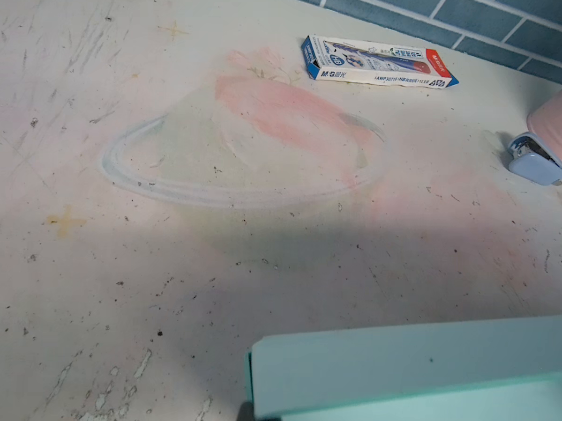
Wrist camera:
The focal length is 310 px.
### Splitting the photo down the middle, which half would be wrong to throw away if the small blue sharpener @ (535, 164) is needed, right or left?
right

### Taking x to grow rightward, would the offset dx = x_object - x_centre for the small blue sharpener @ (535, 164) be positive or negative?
positive

